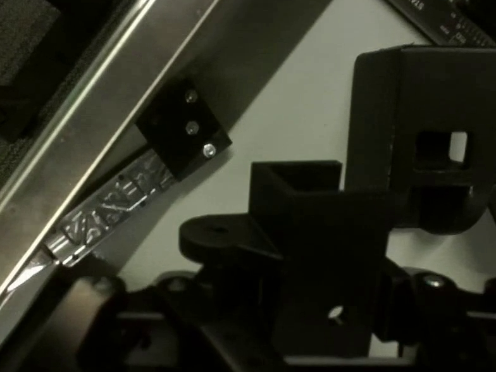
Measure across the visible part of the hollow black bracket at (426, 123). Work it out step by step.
True size ≈ 7.7 cm
Edge pixels: (417, 226), (434, 47)
Apparent size = √((434 − 417)² + (226 − 47)²) = 180 px
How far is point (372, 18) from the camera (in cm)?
21.1
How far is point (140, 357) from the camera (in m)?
0.110
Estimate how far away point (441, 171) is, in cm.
18.2
